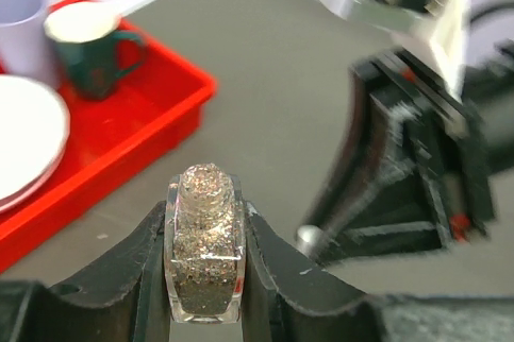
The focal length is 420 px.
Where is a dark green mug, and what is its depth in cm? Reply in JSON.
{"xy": [83, 32], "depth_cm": 50.4}
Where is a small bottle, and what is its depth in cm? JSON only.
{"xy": [205, 215], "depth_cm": 10.3}
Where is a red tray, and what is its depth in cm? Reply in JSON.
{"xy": [156, 96], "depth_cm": 58.4}
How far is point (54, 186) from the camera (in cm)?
49.3
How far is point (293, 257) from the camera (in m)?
0.095
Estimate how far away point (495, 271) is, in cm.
44.2
